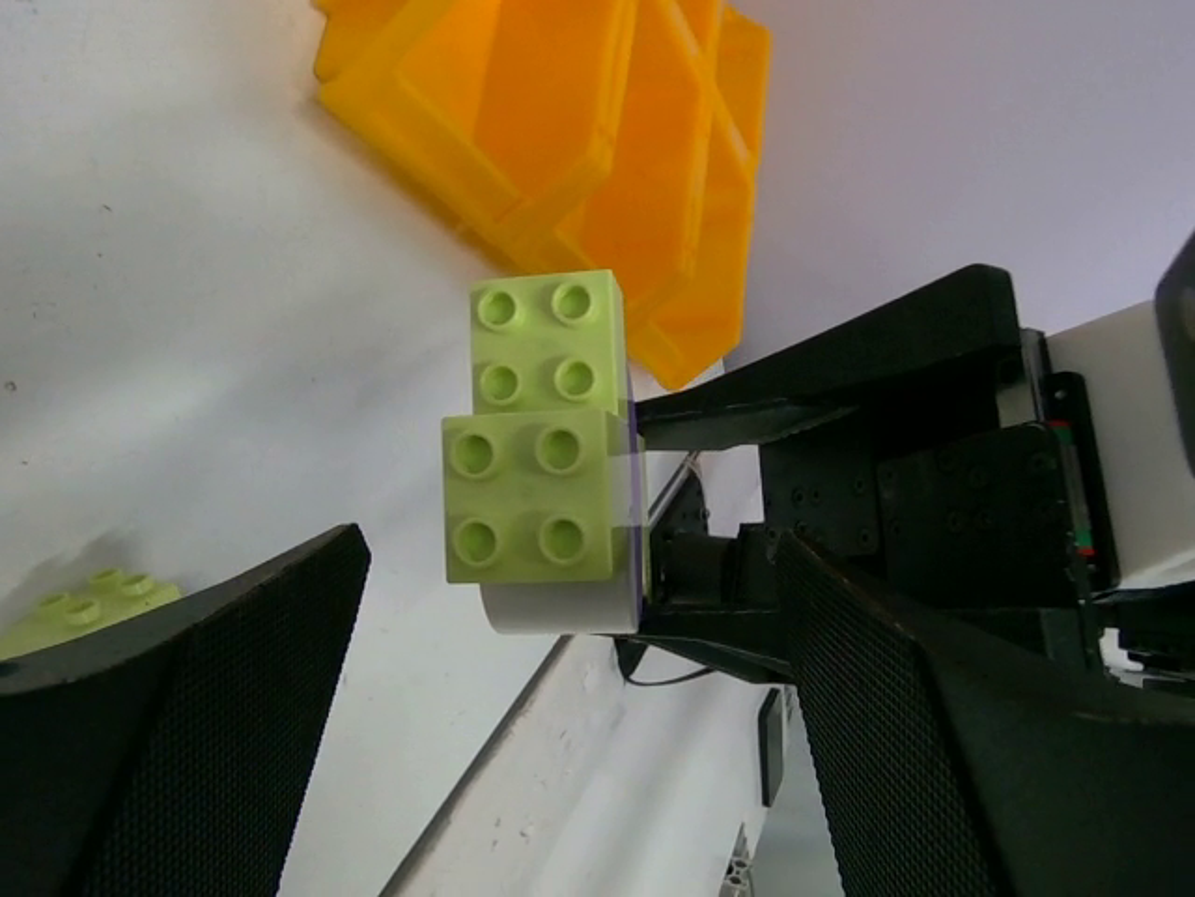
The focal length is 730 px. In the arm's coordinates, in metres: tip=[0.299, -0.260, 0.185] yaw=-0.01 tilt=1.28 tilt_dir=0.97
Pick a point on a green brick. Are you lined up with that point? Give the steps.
Green brick: at (533, 490)
Going straight down, the gripper lands at: (98, 513)
Error right in the picture ≈ -0.010 m (measured in the arm's xy plane; from this camera angle, the point appears right of the landing spot)
Error up in the picture ≈ 0.010 m
Picture right, in the arm's axes = (cos(yaw), sin(yaw)) = (cos(-0.01), sin(-0.01)) = (1.000, -0.010)
Picture up, in the arm's axes = (-sin(yaw), cos(yaw)) = (0.010, 1.000)
Move = error right · picture right + error up · picture up = -0.010 · (1.000, -0.010) + 0.010 · (0.010, 1.000) = (-0.010, 0.010) m
Target = tip + move = (0.299, -0.260) + (-0.010, 0.010) = (0.289, -0.250) m
Distance to move = √((-0.010)² + 0.010²) = 0.014 m
Lined up (within 0.02 m)? 0.014 < 0.02, so yes
